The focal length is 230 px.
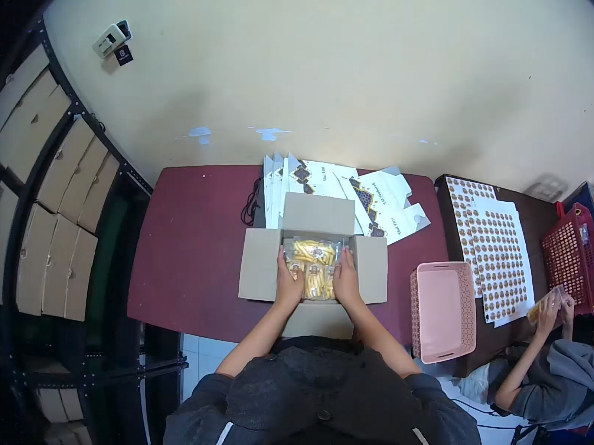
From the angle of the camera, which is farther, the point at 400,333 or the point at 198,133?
the point at 198,133

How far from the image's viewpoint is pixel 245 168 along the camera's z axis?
0.913 meters

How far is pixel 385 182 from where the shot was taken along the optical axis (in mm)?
801

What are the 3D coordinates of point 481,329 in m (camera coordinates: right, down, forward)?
(0.623, 0.375, 0.522)

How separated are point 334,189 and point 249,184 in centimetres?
34.9

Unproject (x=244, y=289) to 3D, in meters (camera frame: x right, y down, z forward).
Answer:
(-0.137, 0.170, 0.554)

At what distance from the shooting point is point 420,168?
0.797 meters

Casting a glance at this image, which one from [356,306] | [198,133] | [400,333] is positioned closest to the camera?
[356,306]

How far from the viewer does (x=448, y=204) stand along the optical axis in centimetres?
74.6

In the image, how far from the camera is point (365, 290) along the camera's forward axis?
1.868 ft

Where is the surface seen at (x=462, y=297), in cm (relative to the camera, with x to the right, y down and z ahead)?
(57.3, 26.7, 60.8)

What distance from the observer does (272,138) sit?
0.749 meters

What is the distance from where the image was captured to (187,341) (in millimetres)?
1237

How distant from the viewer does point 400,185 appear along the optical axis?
0.798 meters

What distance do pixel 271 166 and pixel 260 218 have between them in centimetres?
20.6

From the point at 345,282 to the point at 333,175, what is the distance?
0.420 meters

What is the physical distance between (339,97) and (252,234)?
0.545 m

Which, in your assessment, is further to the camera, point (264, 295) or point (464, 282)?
point (464, 282)

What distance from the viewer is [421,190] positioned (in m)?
0.798

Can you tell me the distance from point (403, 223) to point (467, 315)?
0.416 meters

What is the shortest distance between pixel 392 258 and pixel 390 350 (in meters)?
0.387

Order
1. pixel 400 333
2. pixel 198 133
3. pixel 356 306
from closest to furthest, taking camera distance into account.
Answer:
pixel 356 306
pixel 400 333
pixel 198 133
